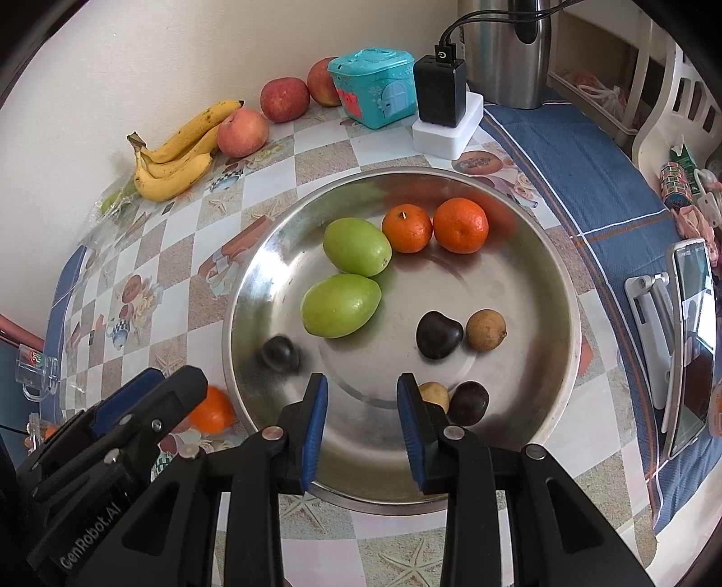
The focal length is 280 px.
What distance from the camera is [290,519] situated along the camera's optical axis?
0.15 m

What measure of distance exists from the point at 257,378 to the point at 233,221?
0.18 m

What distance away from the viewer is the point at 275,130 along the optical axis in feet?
1.07

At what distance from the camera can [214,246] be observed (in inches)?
10.06

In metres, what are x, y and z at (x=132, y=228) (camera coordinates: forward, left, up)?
(0.339, 0.386, 0.139)

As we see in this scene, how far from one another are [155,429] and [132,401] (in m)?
0.05

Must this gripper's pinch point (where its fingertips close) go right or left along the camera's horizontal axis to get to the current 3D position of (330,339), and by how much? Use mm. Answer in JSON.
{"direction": "left", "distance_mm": 21}

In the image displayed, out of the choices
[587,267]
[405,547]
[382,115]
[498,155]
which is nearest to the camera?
[405,547]

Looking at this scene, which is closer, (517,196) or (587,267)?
(587,267)

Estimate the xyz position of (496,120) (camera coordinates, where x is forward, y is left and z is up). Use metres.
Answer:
(0.242, -0.162, 0.225)

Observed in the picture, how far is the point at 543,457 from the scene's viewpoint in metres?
0.06

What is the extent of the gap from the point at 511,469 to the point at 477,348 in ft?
0.32

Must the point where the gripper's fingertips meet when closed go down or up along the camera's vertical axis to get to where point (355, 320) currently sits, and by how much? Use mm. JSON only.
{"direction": "up", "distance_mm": 30}

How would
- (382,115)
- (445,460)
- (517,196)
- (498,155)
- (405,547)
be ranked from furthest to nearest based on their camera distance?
1. (382,115)
2. (498,155)
3. (517,196)
4. (405,547)
5. (445,460)

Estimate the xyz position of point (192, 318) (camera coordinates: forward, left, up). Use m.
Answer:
(0.231, 0.161, -0.008)

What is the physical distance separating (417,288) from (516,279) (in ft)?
0.24

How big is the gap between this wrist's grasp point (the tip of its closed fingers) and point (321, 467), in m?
0.06

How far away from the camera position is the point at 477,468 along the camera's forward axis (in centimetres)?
6.2

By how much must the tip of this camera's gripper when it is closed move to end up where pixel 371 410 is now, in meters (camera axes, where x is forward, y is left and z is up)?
(0.040, -0.007, -0.027)

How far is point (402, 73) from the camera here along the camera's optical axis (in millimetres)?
209

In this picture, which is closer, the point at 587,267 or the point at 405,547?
the point at 405,547

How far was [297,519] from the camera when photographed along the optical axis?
0.15 metres

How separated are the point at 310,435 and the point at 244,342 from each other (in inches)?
4.74

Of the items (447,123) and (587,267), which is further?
(447,123)

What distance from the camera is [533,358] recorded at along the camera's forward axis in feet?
0.49

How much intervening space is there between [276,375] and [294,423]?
0.11 metres

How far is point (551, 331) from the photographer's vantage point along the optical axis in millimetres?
142
